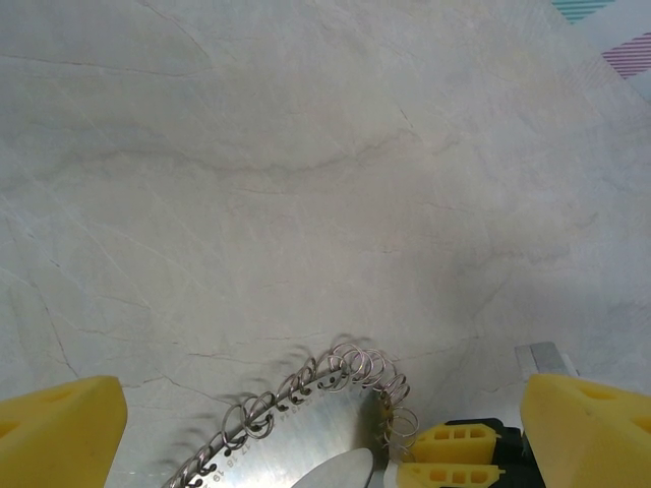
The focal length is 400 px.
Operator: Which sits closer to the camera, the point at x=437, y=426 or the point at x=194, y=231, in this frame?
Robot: the point at x=194, y=231
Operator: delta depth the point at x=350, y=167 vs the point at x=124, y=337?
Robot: 92 mm
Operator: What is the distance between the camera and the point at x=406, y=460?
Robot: 272 mm
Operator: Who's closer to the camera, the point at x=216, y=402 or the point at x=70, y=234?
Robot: the point at x=70, y=234
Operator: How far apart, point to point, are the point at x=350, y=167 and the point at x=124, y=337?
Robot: 181 mm
